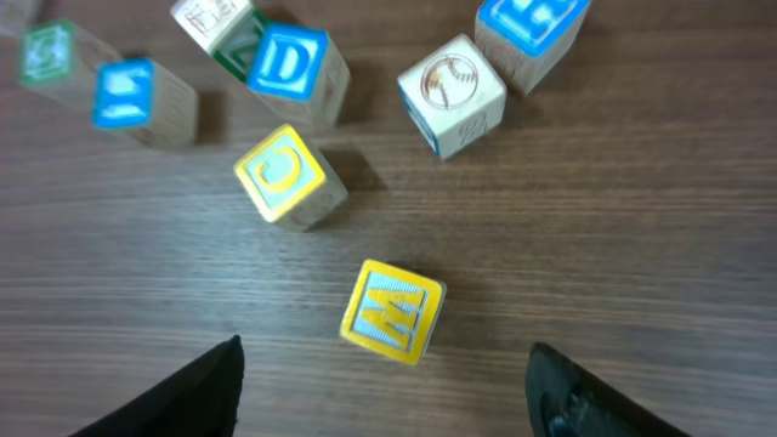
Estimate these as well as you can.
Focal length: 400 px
- Tap the baseball block near [452, 86] on its side nearest the blue-faced cube near [300, 74]. Does it scoot left or right as the camera sees it?
- Right.
- If this photo were printed on clear film and viewed from the back, would the baseball block near [452, 86] be on the left or right of the blue-faced cube near [300, 74]?
- Left.
